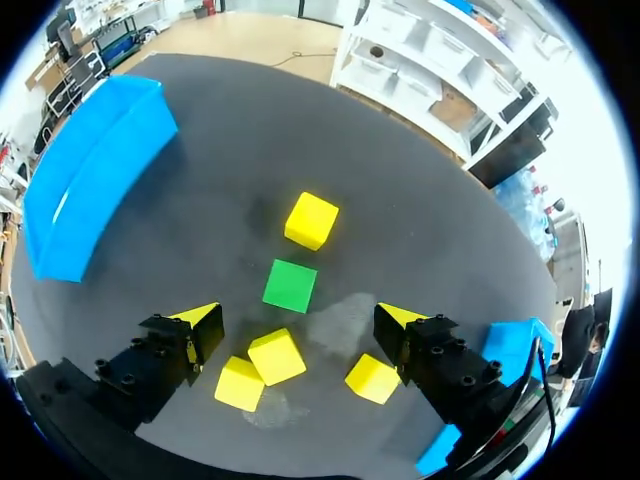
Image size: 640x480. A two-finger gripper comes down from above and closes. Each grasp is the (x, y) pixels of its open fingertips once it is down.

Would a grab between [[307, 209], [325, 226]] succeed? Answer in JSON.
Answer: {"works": false, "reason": "too_narrow"}

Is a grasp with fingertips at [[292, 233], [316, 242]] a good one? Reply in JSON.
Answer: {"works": false, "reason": "too_narrow"}

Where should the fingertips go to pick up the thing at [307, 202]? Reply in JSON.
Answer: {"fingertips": [[280, 212], [338, 240]]}

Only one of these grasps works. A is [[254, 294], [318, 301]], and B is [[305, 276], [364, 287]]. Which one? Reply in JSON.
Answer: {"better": "A", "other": "finger_hits_object"}

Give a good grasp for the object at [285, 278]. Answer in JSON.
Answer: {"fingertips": [[256, 277], [322, 296]]}

